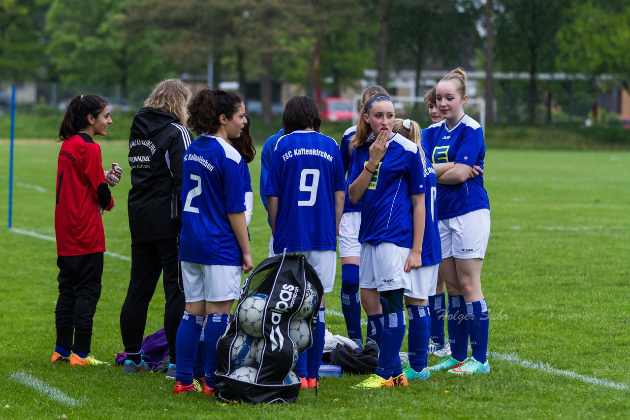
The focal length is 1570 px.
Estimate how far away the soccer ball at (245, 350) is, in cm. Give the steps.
Opposite edges: (242, 332), (242, 366)
Physical size ≈ 20.3 cm
Size in pixels = 366 - 332 = 34 px
Distance = focal length × physical size / size in pixels = 1570 × 20.3 / 34 = 937.4 cm
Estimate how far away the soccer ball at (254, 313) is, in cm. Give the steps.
Opposite edges: (259, 293), (253, 337)
Physical size ≈ 25.9 cm
Size in pixels = √((259 - 253)² + (337 - 293)²) = 44 px
Distance = focal length × physical size / size in pixels = 1570 × 25.9 / 44 = 924.2 cm
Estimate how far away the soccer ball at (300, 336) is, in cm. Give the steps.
Opposite edges: (300, 319), (300, 353)
Physical size ≈ 20.6 cm
Size in pixels = 353 - 319 = 34 px
Distance = focal length × physical size / size in pixels = 1570 × 20.6 / 34 = 951.2 cm
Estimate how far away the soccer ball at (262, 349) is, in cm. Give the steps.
Opposite edges: (256, 349), (297, 360)
Physical size ≈ 25.2 cm
Size in pixels = √((297 - 256)² + (360 - 349)²) = 42 px
Distance = focal length × physical size / size in pixels = 1570 × 25.2 / 42 = 942.0 cm
